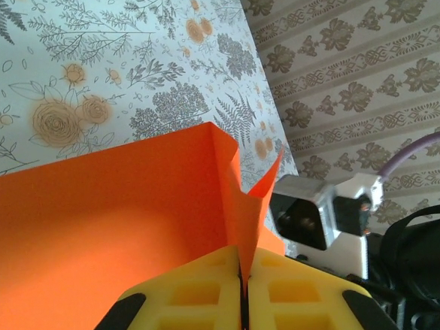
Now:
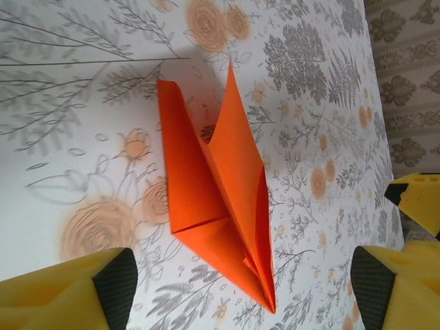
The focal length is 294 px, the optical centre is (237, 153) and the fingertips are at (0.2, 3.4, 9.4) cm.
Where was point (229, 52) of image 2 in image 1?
[86, 140]
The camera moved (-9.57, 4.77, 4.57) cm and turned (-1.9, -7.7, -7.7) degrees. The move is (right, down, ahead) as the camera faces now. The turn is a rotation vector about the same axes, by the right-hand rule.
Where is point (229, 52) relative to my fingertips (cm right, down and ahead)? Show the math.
In image 1: (86, 140)
Lens distortion: small
Corrected for the turn = (86, 140) rotated by (1.9, 7.7, 7.7) degrees = (136, 115)
Disparity in x = 136 − 229 = -93 px
Pixels from centre = 136 − 237 = -101 px
Depth = (focal length × move right − pixels from centre × move ahead) ÷ disparity = (294 × (-9.57) − (-101) × 4.57) ÷ (-93) = (-2813.58 − (-461.57)) ÷ (-93) = -2352.01 ÷ (-93) = 25.3 cm
Right of the camera = (x − centre x) × depth ÷ focal length = (229 − 237) × 25.3 ÷ 294 = -0.7 cm
Down from the camera = (y − centre y) × depth ÷ focal length = (52 − 153) × 25.3 ÷ 294 = -8.7 cm
From the fingertips = (right, down, depth) − fingertips = (-0.7, -8.7, 25.3) − (0.2, 3.4, 9.4) = (-0.9, -12.1, 15.9) cm
Between the fingers? no
